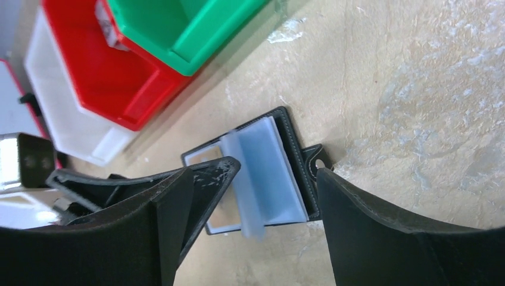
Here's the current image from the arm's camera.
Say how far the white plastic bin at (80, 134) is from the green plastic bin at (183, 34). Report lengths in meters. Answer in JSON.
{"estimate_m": 0.262}

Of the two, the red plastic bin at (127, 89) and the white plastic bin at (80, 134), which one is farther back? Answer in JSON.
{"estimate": "white plastic bin"}

